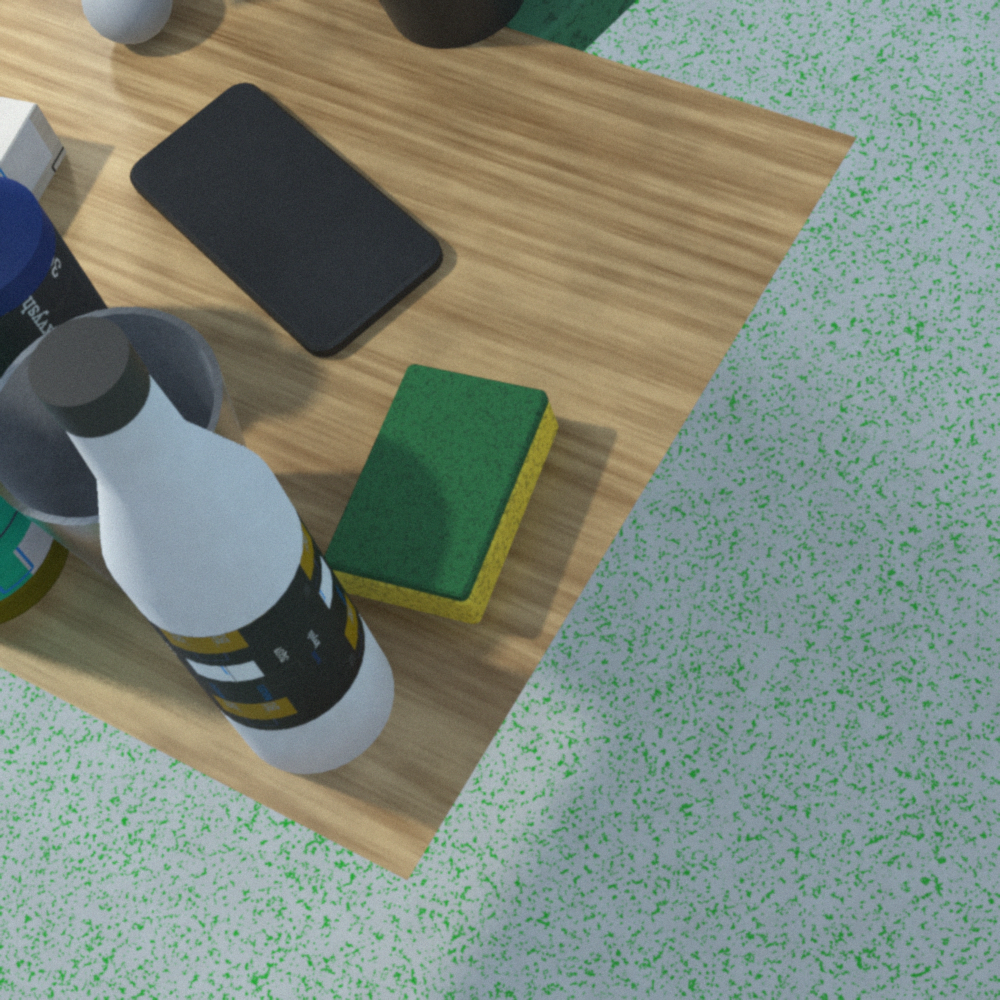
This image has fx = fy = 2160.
does the sponge at (443, 492) sit further than 53 centimetres away from the lens
Yes or no?
Answer: yes
Compute the depth of the bottle at (216, 558) in camera coordinates.
Answer: approx. 66.1 centimetres
Range to the phone at (286, 219)?
Answer: approx. 90.7 centimetres
Range to the spot at pixel (389, 789)?
Answer: approx. 77.7 centimetres
Does the camera see the spot at pixel (206, 464) at a greater distance than the spot at pixel (1, 778)? Yes or no?
Answer: no
Which is the more distant of the spot at pixel (64, 192) and the spot at pixel (409, 956)?
Answer: the spot at pixel (409, 956)
How far is the spot at pixel (35, 415) from where the picture was taken?
Answer: approx. 79.6 centimetres
